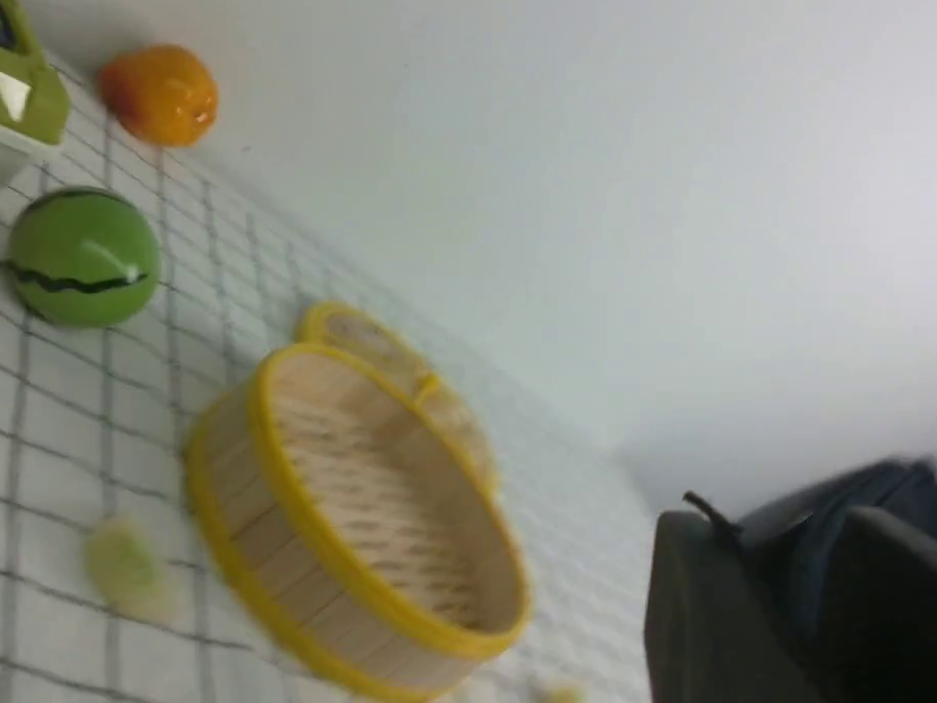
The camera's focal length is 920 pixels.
[request] Which side edge of the image is the dumpling close to, left or right?
[reply] left
[request] To put the steamer dead centre, is aiming the camera a bit more to the right the correct fix?
[reply] no
[request] Suppose a fan blew on the steamer from the side that faces away from the centre of the picture. Which way would it get pushed, left or right?
[reply] right
[request] If the camera pans right, will the dumpling drift toward the middle of the frame?
[reply] no
